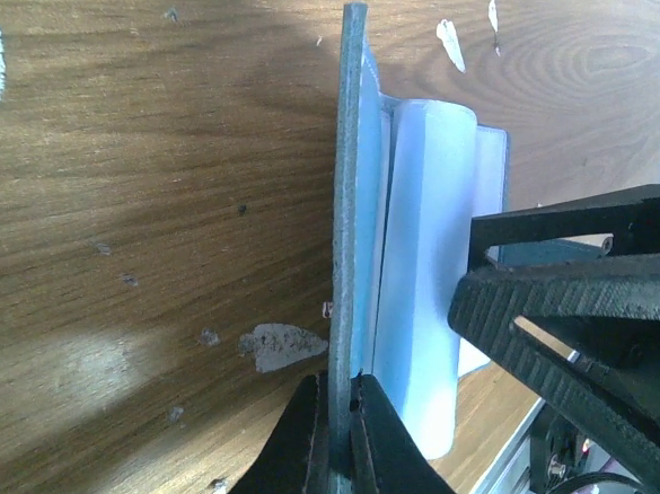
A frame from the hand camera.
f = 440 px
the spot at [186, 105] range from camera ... 3.6 inches
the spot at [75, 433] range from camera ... 3.3 inches
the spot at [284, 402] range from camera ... 4.8 inches
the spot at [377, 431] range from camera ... 2.7 inches
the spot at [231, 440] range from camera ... 4.4 inches
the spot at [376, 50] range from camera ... 5.0 inches
